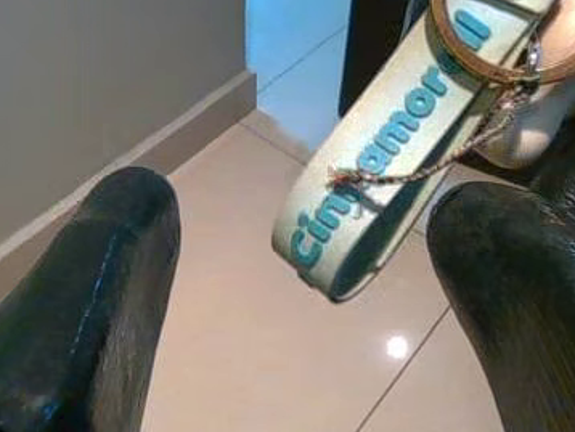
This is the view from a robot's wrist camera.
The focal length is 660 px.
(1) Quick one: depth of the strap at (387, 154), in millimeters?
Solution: 105 millimeters
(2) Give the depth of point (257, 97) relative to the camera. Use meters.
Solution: 1.201 meters
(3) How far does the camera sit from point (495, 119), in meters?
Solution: 0.105 meters
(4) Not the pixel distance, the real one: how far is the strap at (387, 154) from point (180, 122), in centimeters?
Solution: 98.1 centimeters
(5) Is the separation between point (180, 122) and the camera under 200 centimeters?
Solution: yep
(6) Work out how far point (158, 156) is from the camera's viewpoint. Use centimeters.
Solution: 104.9 centimeters
